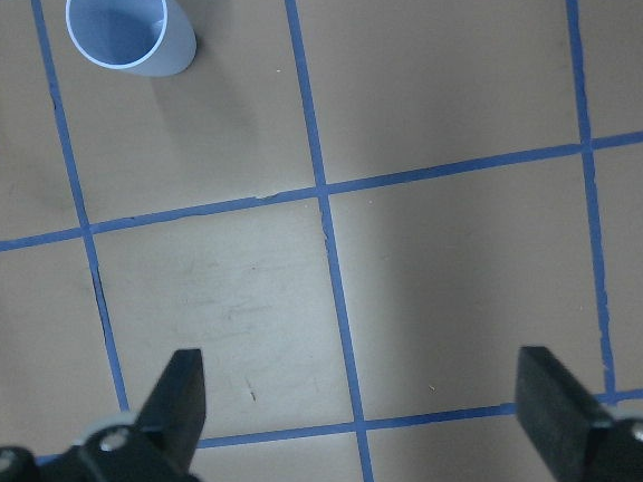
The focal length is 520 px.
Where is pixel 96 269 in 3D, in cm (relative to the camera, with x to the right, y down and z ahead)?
(-22.7, 2.9, 52.7)

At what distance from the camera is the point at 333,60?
47.4cm

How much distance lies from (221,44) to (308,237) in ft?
0.649

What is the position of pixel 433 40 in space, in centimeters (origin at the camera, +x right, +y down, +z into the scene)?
(10.0, -17.9, 46.3)

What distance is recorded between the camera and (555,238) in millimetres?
479

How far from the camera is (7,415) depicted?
56.2cm

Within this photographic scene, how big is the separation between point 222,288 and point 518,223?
288 millimetres

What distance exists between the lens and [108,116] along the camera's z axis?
0.503 m

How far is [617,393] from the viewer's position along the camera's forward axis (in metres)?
0.496

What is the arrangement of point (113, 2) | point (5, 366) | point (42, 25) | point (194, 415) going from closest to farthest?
point (194, 415)
point (113, 2)
point (42, 25)
point (5, 366)

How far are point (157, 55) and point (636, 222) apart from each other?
43.8 cm

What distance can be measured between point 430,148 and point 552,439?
0.382m

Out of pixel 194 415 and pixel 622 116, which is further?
pixel 622 116

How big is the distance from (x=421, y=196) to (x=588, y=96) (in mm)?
170

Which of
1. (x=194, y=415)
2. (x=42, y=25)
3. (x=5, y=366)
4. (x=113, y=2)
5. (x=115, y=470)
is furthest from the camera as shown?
(x=5, y=366)

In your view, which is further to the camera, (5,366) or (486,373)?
(5,366)

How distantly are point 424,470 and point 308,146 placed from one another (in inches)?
13.42

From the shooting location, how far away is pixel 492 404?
50.9 centimetres

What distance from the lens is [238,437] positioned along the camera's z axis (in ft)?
1.774

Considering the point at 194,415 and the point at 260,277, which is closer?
the point at 194,415

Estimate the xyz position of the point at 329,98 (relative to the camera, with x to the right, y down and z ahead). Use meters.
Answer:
(0.008, -0.131, 0.480)

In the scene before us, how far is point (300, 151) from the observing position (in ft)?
1.607

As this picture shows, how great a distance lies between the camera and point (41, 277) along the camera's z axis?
53.4cm
